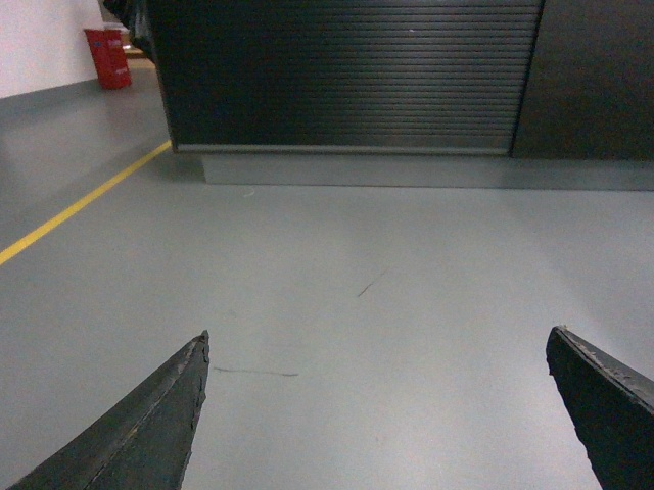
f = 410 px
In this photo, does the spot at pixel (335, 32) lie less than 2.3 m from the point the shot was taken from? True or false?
True.

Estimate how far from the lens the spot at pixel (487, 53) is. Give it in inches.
54.9 in.

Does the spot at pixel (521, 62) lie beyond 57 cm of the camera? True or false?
True.

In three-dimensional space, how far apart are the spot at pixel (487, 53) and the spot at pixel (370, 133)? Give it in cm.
47.9 cm.

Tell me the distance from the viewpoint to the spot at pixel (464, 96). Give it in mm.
1468 mm.

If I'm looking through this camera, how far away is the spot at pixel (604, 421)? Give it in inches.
3.1 in.

